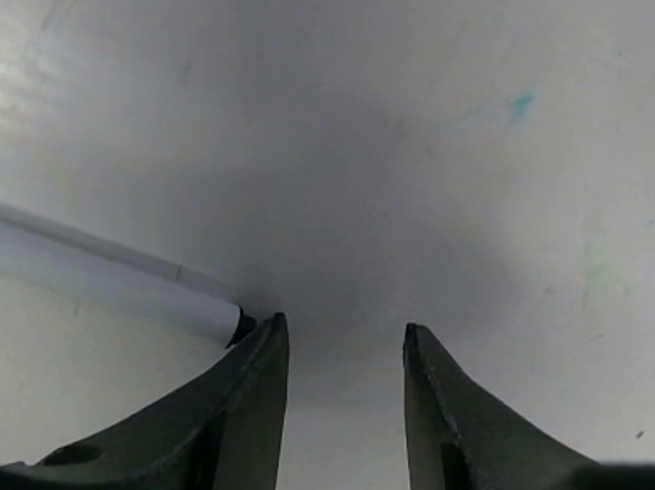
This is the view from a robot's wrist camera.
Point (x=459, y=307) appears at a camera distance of 16.2 cm.
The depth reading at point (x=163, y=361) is 14.9 cm.
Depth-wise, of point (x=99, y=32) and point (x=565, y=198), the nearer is point (x=99, y=32).
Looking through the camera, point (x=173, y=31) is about 11.7 cm away.
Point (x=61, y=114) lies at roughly 11.9 cm from the camera.
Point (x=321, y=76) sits 12.7 cm from the camera.
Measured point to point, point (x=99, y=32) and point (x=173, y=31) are 1.2 cm apart.
